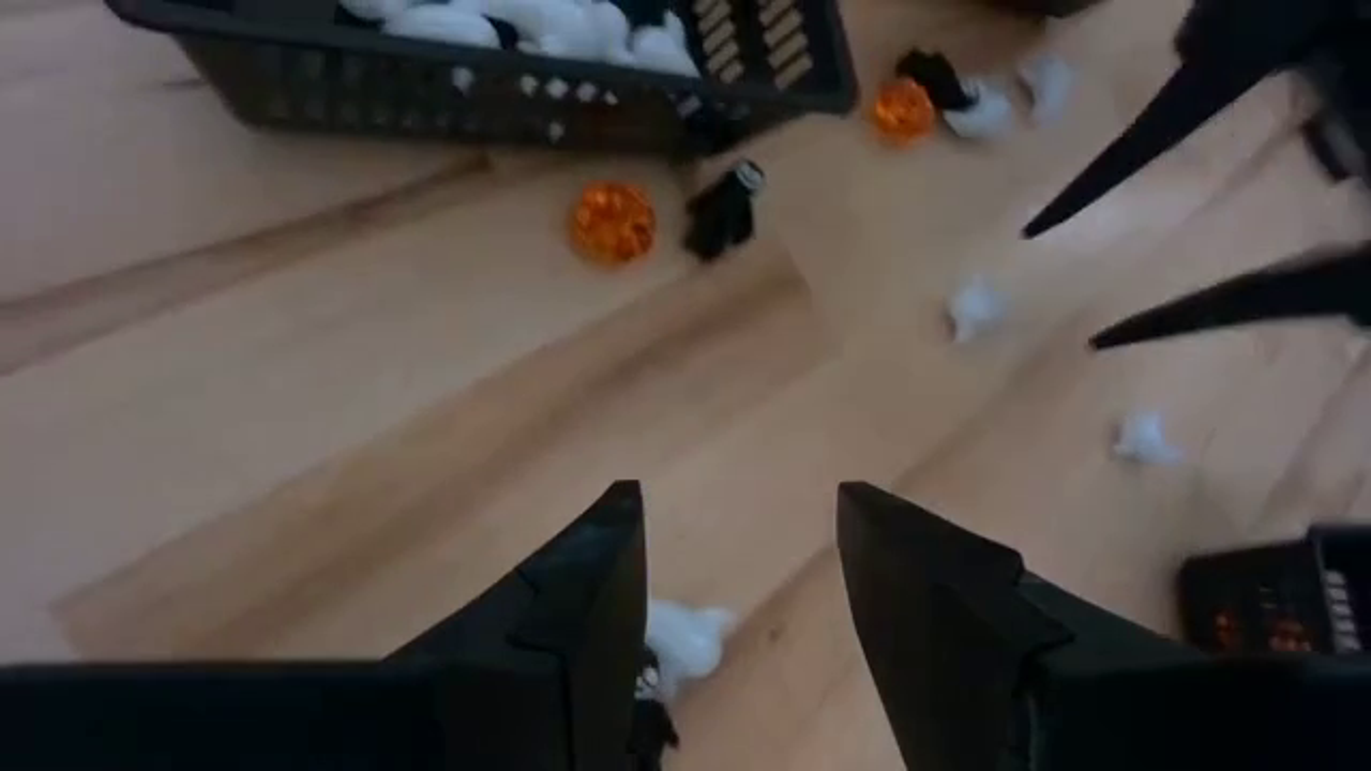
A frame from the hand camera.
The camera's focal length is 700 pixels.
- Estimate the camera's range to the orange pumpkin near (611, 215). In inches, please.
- about 7.6 in
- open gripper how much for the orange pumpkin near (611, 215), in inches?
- about 0.9 in
